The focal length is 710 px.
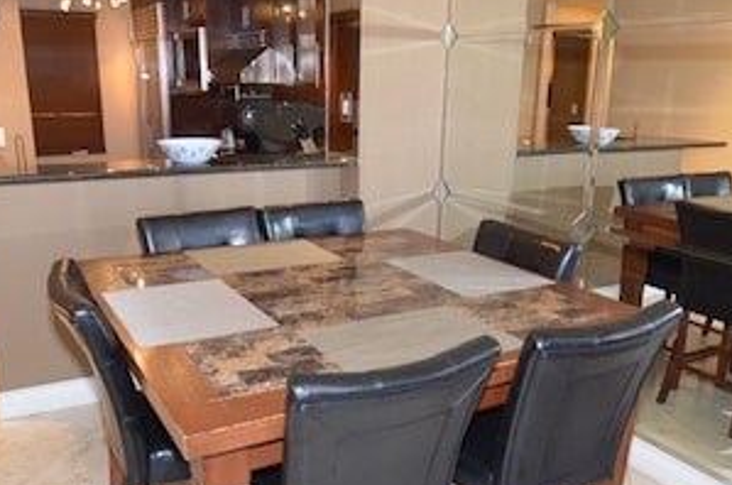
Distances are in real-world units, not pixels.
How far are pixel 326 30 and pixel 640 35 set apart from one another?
164cm

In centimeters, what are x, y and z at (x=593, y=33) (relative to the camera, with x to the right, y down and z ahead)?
(102, -92, 324)

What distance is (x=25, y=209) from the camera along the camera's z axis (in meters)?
3.04

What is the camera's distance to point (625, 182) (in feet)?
10.6

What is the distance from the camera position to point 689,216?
2806 mm

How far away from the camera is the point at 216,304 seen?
2.02m

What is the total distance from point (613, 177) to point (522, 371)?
2002 millimetres

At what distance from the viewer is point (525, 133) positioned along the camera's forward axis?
3.85m

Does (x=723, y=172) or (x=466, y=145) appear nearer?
(x=723, y=172)

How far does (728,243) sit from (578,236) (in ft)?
2.61

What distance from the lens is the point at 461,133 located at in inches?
156

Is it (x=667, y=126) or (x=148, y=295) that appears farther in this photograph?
(x=667, y=126)

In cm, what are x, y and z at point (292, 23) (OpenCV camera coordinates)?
(-47, -137, 459)

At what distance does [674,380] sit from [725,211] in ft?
3.23

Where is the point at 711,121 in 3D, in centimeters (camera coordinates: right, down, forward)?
(139, -48, 289)

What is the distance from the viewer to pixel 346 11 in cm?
367

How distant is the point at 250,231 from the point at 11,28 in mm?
2580

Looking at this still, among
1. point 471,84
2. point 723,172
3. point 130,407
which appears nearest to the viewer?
point 130,407

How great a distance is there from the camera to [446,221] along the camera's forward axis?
4.06 m

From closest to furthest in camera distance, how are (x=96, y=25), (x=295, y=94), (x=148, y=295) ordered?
(x=148, y=295)
(x=295, y=94)
(x=96, y=25)

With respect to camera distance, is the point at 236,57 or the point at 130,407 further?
the point at 236,57

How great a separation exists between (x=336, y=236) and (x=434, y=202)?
1.13 metres

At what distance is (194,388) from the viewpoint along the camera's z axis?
4.83ft
